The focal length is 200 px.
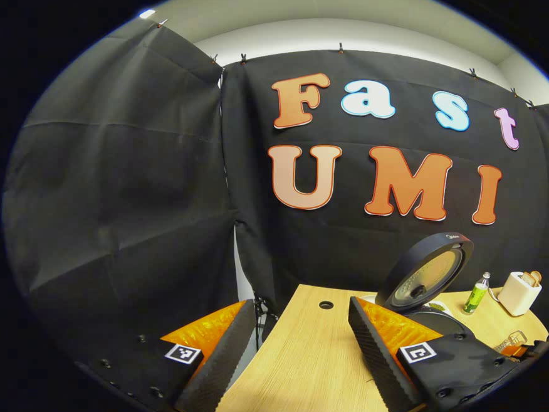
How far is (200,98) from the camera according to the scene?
2.640 feet

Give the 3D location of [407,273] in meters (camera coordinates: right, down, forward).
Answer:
(0.238, 0.137, 0.285)

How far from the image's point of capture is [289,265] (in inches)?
41.62

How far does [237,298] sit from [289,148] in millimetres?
987

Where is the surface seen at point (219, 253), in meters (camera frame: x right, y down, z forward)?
(-0.274, 0.257, 0.936)

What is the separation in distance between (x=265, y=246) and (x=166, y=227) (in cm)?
60.7

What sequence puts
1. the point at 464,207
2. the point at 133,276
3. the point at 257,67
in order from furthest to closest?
the point at 257,67
the point at 464,207
the point at 133,276

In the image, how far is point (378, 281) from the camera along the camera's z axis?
79.2 centimetres

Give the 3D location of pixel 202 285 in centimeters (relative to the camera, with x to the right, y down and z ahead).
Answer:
(-33.3, 39.6, 79.7)

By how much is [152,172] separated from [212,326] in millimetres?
656

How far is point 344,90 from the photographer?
74.1 centimetres

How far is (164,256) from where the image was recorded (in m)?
0.61

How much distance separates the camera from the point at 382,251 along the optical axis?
77.3 cm

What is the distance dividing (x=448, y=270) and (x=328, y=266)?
2.041ft

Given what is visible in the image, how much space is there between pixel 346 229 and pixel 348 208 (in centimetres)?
10.7

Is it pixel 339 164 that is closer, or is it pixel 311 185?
pixel 339 164

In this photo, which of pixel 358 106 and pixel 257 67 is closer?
pixel 358 106

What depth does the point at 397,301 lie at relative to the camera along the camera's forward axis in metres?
0.35

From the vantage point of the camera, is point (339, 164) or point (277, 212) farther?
point (277, 212)

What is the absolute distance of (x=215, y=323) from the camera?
0.10m

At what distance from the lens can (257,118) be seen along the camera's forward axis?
936 mm

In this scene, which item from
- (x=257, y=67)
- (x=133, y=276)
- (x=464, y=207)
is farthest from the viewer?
(x=257, y=67)

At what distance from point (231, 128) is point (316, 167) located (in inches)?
20.00
